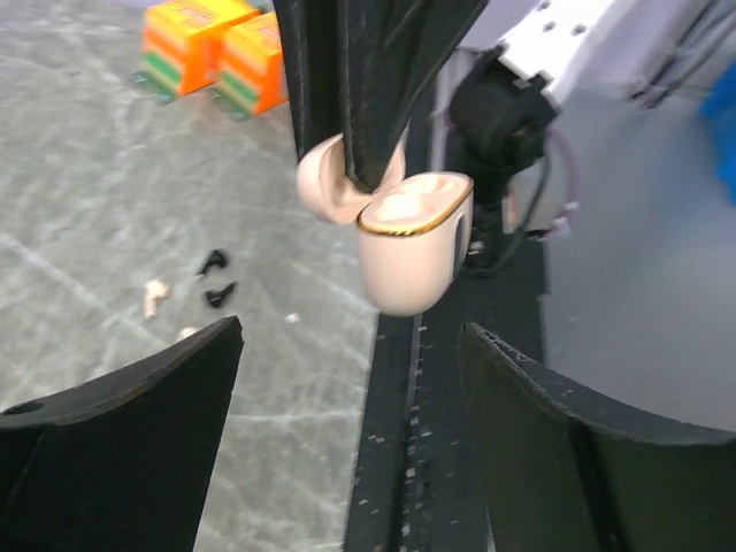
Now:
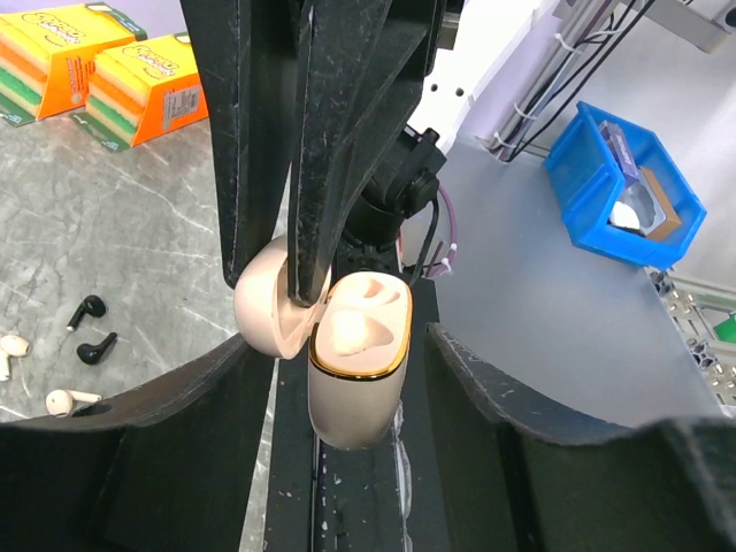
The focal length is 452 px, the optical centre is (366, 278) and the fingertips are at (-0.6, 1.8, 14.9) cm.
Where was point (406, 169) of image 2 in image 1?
[510, 118]
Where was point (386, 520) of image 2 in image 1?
[471, 476]
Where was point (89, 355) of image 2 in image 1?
[213, 300]
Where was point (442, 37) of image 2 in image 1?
out of view
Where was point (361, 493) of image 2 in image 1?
[448, 448]
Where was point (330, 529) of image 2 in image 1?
[417, 476]
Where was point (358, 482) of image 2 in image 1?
[446, 437]
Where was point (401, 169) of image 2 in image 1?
[505, 118]
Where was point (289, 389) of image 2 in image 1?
[387, 343]
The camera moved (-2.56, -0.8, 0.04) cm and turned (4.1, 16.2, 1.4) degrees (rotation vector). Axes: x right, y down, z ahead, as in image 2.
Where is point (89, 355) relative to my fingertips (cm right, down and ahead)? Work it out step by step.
Same point in image 1: (213, 300)
Lens distortion: small, but the parallax is too slight for a reliable depth
Estimated depth ≈ 32.6 cm
Right of the camera ≈ -20.3 cm
Down from the camera ≈ 5.6 cm
From the fingertips = (right, down, depth) - fingertips = (-20.3, 5.6, 32.6) - (-0.6, 1.8, 14.9) = (-19.7, 3.8, 17.7) cm
Between the fingers? no
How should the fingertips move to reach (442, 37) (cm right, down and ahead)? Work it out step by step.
Same point in image 1: out of view, so can't triangulate
Estimated depth ≈ 13.4 cm
Right of the camera = (x - centre x) · depth / focal length = (442 - 366) · 13.4 / 452 = 2.3 cm
Down from the camera = (y - centre y) · depth / focal length = (37 - 278) · 13.4 / 452 = -7.1 cm
From the fingertips = (right, down, depth) - fingertips = (2.3, -7.1, 13.4) - (-0.6, 1.8, 14.9) = (2.9, -8.9, -1.5) cm
Between the fingers? no
